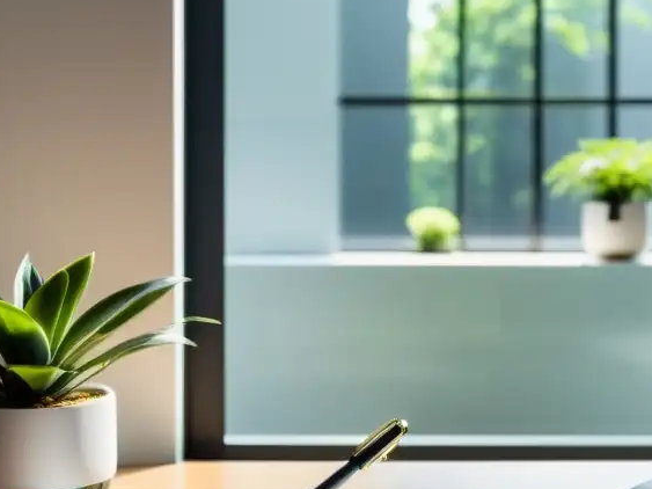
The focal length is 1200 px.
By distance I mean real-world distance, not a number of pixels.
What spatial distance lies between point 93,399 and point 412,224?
0.98 m

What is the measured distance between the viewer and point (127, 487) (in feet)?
4.14

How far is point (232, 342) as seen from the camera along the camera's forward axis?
60.8 inches

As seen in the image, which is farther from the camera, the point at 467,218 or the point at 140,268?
the point at 467,218

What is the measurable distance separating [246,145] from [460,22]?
24.1 inches

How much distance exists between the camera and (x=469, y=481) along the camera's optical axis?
4.22ft

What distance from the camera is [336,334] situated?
1582 millimetres

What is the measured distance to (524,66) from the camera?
7.41ft

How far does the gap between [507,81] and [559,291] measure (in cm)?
70

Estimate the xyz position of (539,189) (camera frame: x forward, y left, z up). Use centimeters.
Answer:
(225, -40, 10)

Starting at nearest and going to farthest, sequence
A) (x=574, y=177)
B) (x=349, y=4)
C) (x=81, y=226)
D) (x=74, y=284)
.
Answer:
(x=74, y=284), (x=81, y=226), (x=349, y=4), (x=574, y=177)

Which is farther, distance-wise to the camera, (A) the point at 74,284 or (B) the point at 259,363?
(B) the point at 259,363

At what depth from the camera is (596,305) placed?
1.65 m

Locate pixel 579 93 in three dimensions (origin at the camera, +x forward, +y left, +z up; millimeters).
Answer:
(2264, -475, 282)

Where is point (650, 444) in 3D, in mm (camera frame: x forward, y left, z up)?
(1547, -422, -260)

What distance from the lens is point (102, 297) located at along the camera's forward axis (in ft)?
4.58

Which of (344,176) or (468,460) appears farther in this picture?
(344,176)

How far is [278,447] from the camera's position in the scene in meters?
1.52

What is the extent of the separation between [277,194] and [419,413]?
361 millimetres

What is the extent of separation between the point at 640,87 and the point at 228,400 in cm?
115

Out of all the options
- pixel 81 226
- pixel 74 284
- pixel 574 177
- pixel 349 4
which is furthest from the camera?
pixel 574 177

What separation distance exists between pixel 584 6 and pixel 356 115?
55cm

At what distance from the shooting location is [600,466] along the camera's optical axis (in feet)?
4.45
